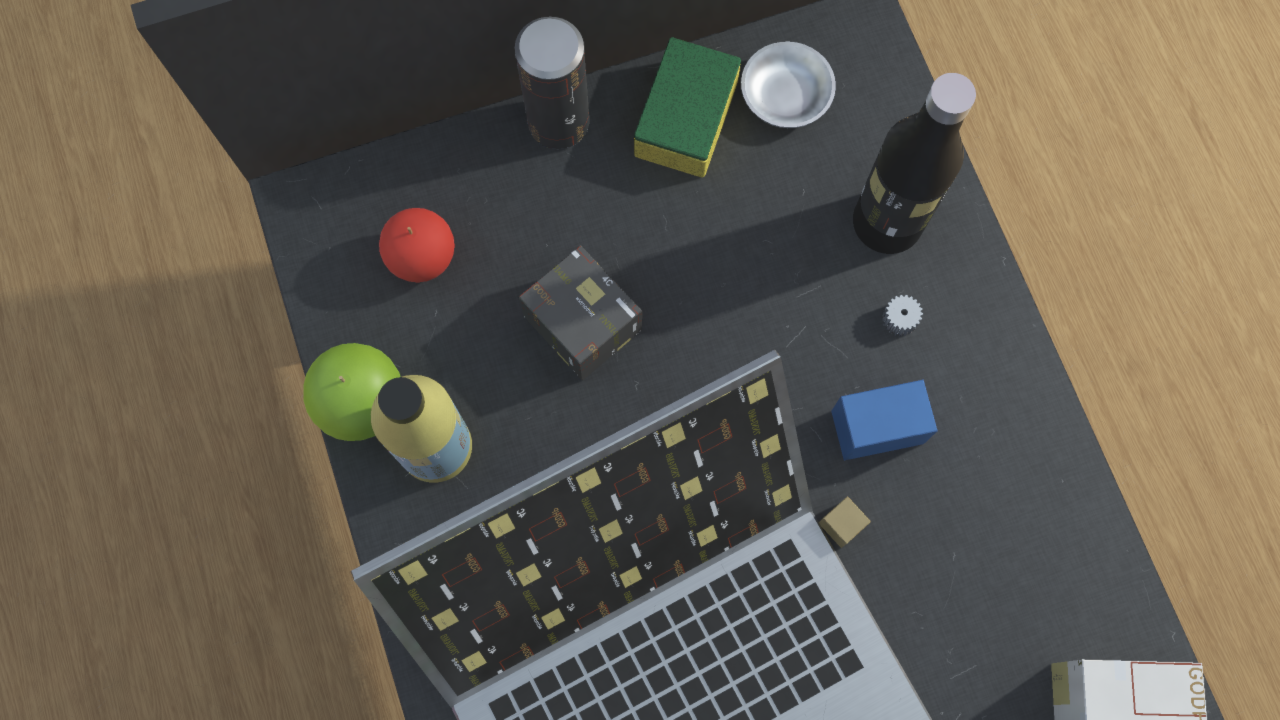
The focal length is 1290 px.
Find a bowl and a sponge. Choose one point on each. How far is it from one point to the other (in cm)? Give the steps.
Bowl: at (788, 84), depth: about 111.5 cm
Sponge: at (686, 107), depth: about 106.9 cm
Difference across the image: about 9.5 cm
Depth difference = 111.5 - 106.9 = 4.6 cm
Straight-line distance = sqrt(difference across the image^2 + depth difference^2) = sqrt(9.5^2 + 4.6^2) = 10.6 cm
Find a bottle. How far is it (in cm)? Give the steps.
Position in the image: (421, 428)
Opposite edges: (393, 454), (451, 401)
Span in pixels = sqrt((451 - 393)^2 + (454 - 401)^2) = 79 px
Actual span: about 5.6 cm
Depth = focal length * actual span / span in pixels = 1290 * 5.6 / 79 = 91.4 cm
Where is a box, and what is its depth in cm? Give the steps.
Position in the image: (581, 312)
Opposite edges: (546, 273), (616, 350)
Span in pixels = sqrt((616 - 546)^2 + (350 - 273)^2) = 104 px
Actual span: about 8.3 cm
Depth = focal length * actual span / span in pixels = 1290 * 8.3 / 104 = 103.0 cm
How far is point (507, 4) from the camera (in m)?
1.031
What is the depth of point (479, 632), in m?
0.920
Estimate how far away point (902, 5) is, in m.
1.828
